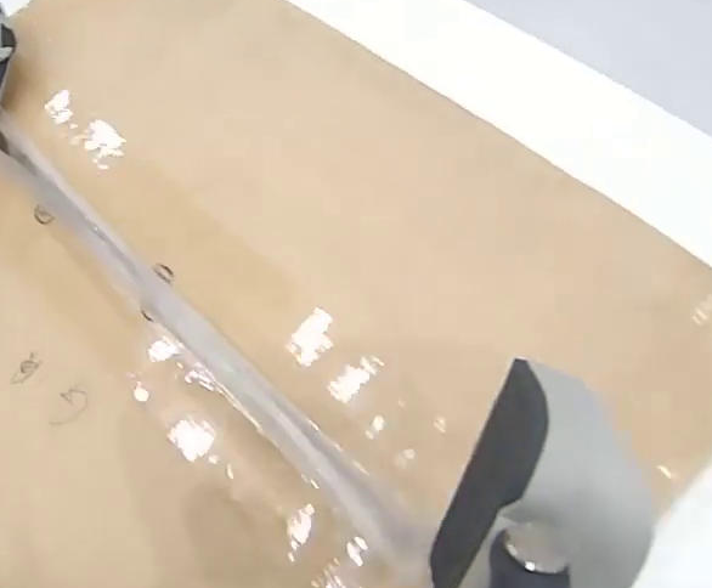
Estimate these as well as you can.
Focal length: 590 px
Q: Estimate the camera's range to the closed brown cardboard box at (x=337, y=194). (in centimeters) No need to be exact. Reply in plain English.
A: Approximately 20 cm.
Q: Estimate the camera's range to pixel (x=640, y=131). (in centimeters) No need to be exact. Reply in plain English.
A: Approximately 39 cm.
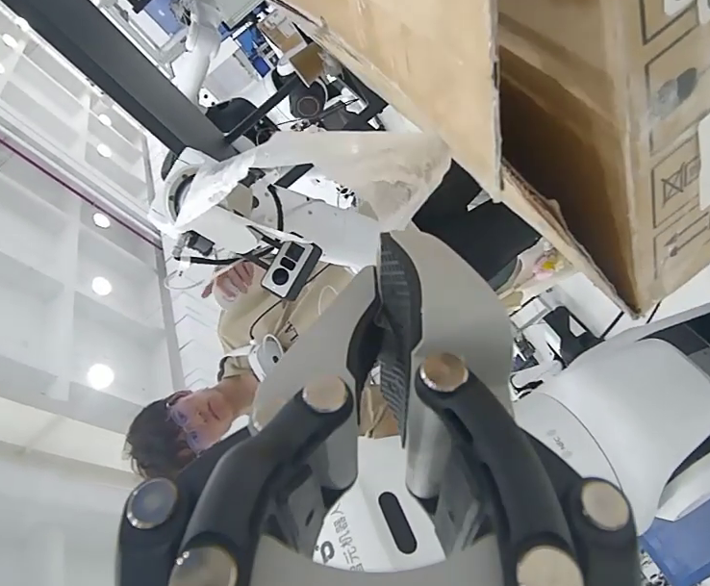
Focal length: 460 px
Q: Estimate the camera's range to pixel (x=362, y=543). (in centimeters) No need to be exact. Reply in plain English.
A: Approximately 49 cm.
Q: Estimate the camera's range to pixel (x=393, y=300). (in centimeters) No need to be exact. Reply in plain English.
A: Approximately 11 cm.
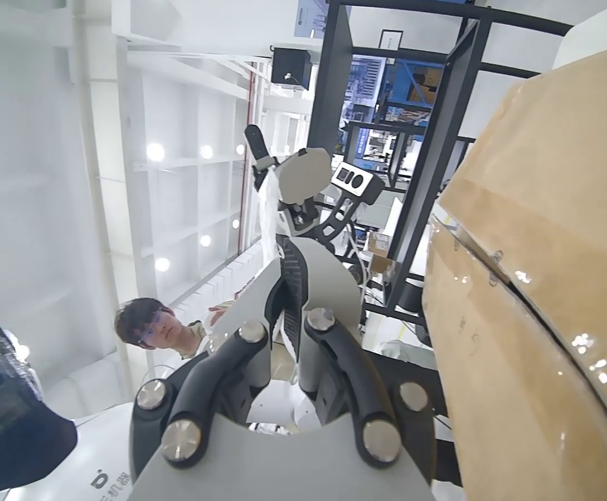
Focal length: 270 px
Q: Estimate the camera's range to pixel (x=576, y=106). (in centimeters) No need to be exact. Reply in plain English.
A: Approximately 13 cm.
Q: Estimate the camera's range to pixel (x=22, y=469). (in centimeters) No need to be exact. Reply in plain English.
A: Approximately 32 cm.
